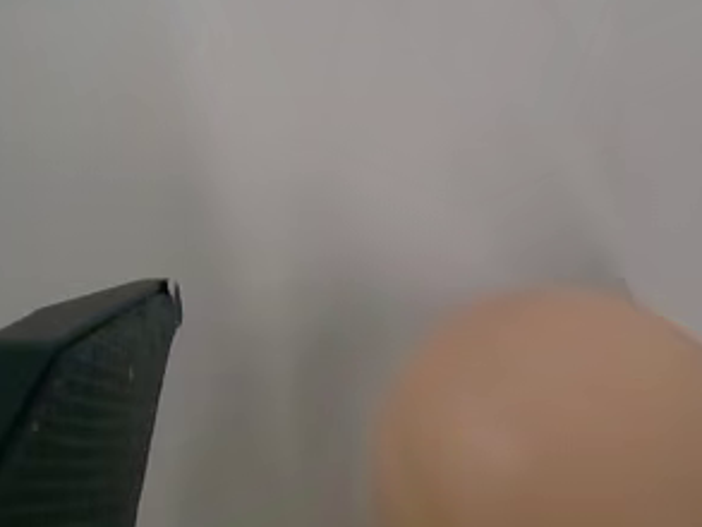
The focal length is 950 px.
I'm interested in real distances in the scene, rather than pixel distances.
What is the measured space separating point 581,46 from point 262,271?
8.2 centimetres

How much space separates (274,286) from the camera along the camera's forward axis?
14.1 centimetres

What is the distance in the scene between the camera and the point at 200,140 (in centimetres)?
15.9

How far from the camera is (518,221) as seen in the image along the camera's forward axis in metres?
0.152

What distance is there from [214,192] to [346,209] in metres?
0.021

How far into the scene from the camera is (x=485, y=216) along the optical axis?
0.502 ft

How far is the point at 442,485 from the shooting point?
0.313 feet

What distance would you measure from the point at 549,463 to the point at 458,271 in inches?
2.25

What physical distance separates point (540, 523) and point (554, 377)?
0.016m

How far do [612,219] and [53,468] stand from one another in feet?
0.346

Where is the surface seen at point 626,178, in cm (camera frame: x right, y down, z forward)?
(4.8, -1.5, 15.9)

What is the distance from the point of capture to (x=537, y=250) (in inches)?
5.85

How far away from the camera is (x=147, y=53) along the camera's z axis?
0.171m

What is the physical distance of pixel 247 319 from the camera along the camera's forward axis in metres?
0.136

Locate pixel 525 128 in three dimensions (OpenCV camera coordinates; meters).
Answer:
(0.031, -0.024, 0.166)

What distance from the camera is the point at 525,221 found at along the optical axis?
0.152m

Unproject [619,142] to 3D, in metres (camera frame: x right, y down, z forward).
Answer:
(0.048, -0.022, 0.165)
